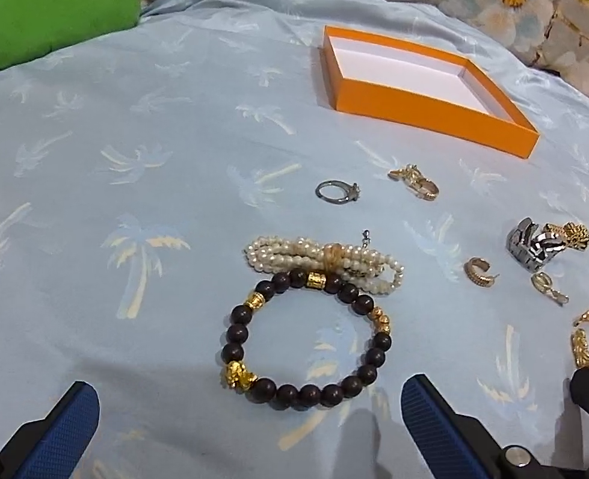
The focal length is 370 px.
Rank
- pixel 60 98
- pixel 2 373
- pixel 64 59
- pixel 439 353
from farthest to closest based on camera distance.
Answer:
pixel 64 59
pixel 60 98
pixel 439 353
pixel 2 373

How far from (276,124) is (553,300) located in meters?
0.22

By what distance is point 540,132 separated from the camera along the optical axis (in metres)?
0.39

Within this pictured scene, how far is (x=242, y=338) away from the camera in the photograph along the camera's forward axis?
13.2 centimetres

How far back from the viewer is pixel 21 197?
17.2 cm

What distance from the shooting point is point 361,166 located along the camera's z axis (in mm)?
239

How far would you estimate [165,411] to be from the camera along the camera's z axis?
110 mm

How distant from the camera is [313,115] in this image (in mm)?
284

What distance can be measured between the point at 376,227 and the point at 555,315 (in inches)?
4.77

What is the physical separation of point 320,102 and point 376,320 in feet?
0.71

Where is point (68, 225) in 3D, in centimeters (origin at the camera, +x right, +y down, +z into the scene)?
(-11.4, -0.9, 16.3)

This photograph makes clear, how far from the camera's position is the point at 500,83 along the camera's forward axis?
443 mm

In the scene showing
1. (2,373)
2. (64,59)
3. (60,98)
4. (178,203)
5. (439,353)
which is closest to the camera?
(2,373)

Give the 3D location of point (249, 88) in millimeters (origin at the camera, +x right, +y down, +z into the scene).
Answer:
(-36, -134, 308)

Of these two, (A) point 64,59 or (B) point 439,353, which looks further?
(A) point 64,59

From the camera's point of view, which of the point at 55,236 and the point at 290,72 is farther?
the point at 290,72

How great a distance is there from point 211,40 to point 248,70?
0.307 feet

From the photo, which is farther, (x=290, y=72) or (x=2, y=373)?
(x=290, y=72)

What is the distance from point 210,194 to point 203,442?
12.8 centimetres

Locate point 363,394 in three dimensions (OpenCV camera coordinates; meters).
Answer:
(0.027, 0.057, 0.127)

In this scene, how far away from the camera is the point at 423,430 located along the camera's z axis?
9.4 cm

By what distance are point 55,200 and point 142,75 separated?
191 mm

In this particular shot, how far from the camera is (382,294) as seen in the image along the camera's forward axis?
6.45 inches
